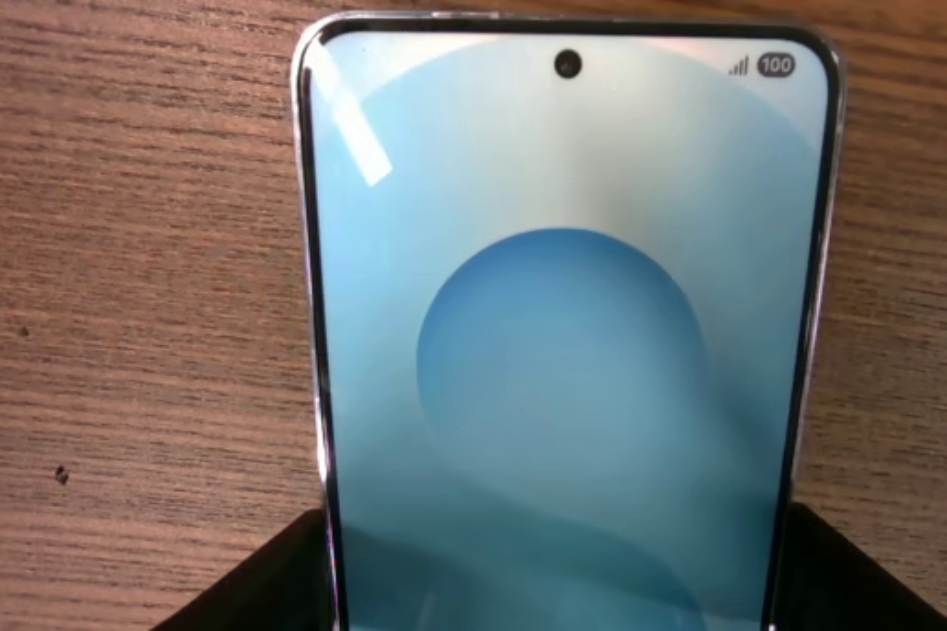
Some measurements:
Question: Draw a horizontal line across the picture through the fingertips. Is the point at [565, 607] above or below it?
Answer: In the picture, the point at [565, 607] is below the fingertips.

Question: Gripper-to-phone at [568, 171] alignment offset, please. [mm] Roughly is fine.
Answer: 2 mm to the right and 58 mm up, roughly.

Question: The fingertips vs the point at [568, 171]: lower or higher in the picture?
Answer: The fingertips are lower in the picture.

